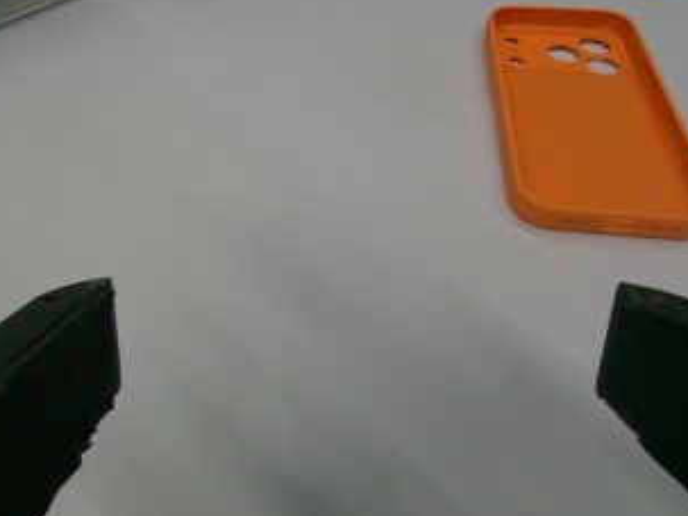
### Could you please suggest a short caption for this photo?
Orange phone case near open gripper

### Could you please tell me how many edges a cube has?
A cube has twelve edges.

### Could you tell me how far apart the spot at [589, 478] and the orange phone case at [600, 121] really are, in mm? Leave out the unit.
161

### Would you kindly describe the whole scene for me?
An orange phone case with camera cutouts lies on a plain, light grey surface toward the upper right. Two dark gripper fingers reach in from the lower left and right edges, with nothing held between them. A small part of a grey, ridged object shows in the top left corner.

### Tell me the distance between the camera and the spot at [400, 242]. Give it in mm. Leave out the unit.
187

### Is the orange phone case at [600, 121] nearer the camera than the spot at [539, 442] is?
No.

